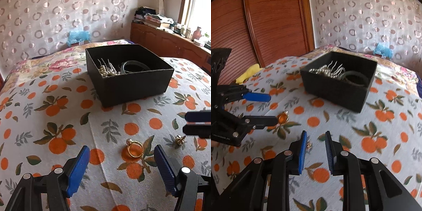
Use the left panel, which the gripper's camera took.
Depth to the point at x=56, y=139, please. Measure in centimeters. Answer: It's about 14.9 centimeters away.
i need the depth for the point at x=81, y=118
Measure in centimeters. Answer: Estimated at 17.3 centimeters.
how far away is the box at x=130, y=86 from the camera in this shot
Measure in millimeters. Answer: That's 167 millimeters.
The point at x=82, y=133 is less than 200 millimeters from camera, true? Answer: Yes
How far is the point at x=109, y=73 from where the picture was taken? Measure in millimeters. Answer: Maybe 185 millimeters.
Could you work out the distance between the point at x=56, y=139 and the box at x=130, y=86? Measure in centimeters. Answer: Looks like 12.8 centimeters.
